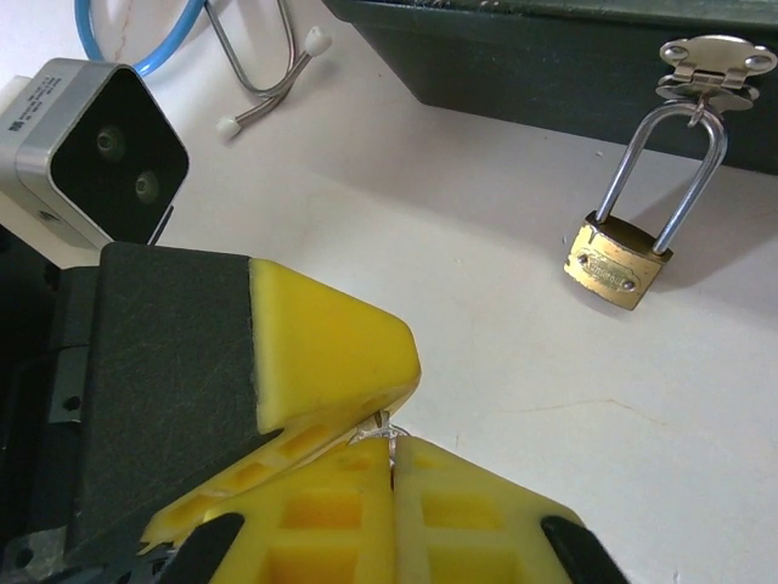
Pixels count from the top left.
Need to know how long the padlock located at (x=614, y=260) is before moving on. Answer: Roughly 2.8 inches.
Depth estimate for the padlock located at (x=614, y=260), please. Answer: 6.4 inches from the camera.
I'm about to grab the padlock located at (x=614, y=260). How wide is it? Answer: Close to 0.9 inches.
